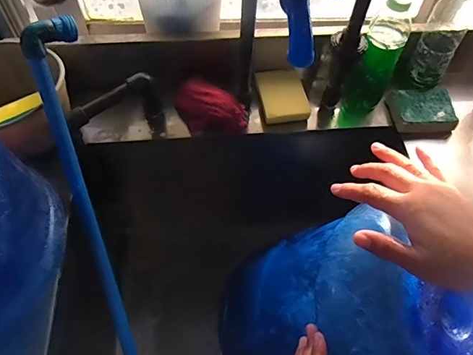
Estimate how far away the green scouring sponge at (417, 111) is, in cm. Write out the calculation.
Opposite edges: (388, 111), (455, 111)
True span ≈ 11.4 cm
Apparent span = 455 − 388 = 67 px
Focal length ≈ 400 px
Depth = focal length × true span ÷ apparent span = 400 × 11.4 ÷ 67 = 68.1 cm
